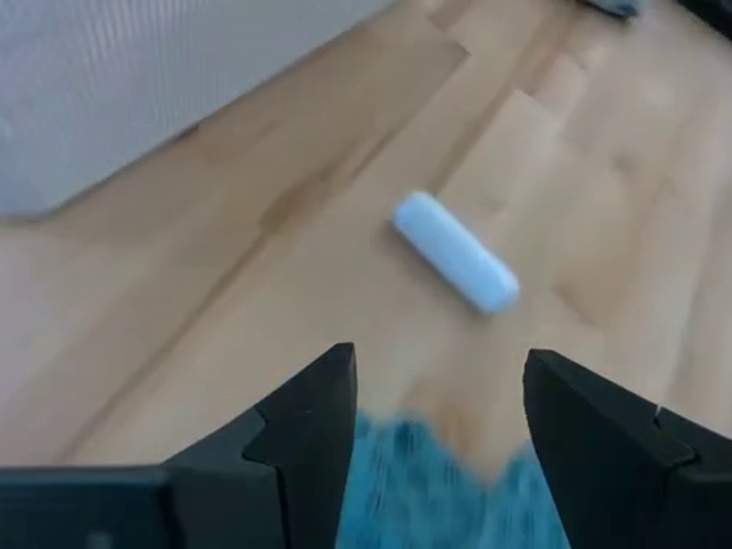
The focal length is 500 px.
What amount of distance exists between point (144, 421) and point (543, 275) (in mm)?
227

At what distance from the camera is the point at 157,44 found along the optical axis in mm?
203

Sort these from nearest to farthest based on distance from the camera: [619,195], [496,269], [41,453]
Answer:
[41,453] < [496,269] < [619,195]

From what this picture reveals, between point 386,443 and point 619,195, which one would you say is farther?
point 619,195

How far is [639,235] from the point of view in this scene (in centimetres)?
33.4

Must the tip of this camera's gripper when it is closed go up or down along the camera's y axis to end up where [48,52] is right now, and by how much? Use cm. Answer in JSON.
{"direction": "up", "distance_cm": 9.2}

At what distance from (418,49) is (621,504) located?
0.344 m

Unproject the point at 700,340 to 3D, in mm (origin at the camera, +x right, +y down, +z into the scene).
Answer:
(219, 43, 308)

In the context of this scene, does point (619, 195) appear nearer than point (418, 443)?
No

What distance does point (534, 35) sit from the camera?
0.398 m

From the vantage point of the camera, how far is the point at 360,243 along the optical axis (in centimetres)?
27.1

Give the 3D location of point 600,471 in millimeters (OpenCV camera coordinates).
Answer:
(35, 30, 71)

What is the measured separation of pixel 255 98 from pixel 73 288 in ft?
0.474

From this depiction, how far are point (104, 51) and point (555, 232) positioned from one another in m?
0.259

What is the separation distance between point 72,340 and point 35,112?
0.302ft

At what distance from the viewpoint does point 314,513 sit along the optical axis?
73 millimetres

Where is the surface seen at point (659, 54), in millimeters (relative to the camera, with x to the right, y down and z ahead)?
(274, -205, 442)

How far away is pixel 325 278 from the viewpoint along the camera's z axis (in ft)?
0.843

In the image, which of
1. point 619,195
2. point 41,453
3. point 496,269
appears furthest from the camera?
point 619,195

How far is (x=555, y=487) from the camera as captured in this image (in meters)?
0.087

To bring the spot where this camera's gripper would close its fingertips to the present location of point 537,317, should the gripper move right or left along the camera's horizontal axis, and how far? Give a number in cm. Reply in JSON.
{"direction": "right", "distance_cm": 8.3}

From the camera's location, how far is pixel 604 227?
0.327 m

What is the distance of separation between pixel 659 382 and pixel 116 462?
0.952 ft

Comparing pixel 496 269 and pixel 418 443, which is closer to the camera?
pixel 418 443

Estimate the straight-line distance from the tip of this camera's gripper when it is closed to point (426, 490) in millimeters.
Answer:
107

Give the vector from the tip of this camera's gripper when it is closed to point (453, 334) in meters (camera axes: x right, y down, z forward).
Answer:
(0.030, 0.012, 0.154)

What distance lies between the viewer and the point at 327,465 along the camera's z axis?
0.079m
